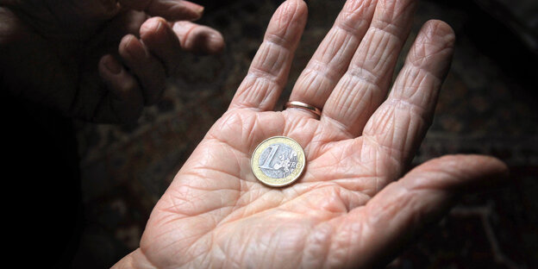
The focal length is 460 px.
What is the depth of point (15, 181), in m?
0.212
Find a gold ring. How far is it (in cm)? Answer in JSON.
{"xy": [303, 107], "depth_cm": 21.1}
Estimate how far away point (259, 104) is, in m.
0.213
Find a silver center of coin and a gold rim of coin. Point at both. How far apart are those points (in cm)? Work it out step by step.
Silver center of coin: pixel (278, 160), depth ≈ 19.4 cm
Gold rim of coin: pixel (288, 177), depth ≈ 19.0 cm
Difference in the image plane ≈ 0.8 cm
Depth difference = 19.4 - 19.0 = 0.4 cm
Total distance = √(difference in the image plane² + depth difference²) = √(0.8² + 0.4²) = 0.9 cm
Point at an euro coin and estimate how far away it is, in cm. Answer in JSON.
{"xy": [278, 161], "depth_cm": 19.4}
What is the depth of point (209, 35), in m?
0.240
